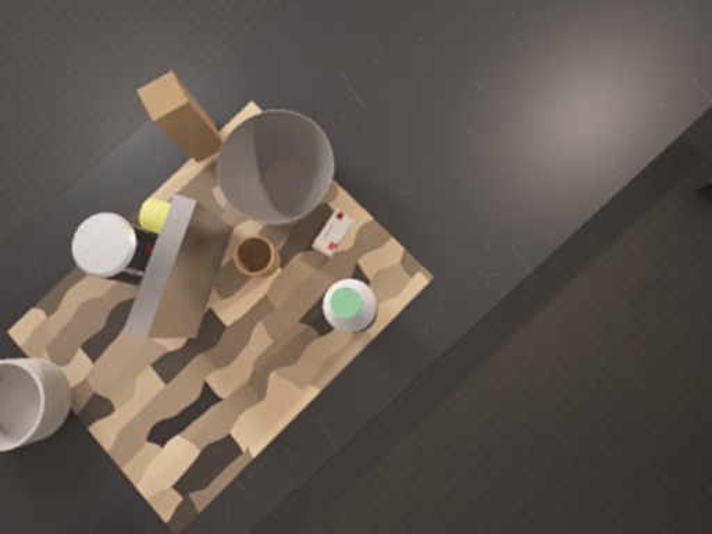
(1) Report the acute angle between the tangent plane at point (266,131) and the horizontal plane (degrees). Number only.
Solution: 66
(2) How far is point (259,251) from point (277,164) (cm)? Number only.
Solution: 12.0
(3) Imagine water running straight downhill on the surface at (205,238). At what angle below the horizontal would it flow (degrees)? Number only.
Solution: 90
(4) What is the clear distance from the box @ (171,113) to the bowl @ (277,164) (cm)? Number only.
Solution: 3.2
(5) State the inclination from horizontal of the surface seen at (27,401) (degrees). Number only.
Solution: 0
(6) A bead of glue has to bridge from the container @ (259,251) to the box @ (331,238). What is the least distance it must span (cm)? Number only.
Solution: 4.5
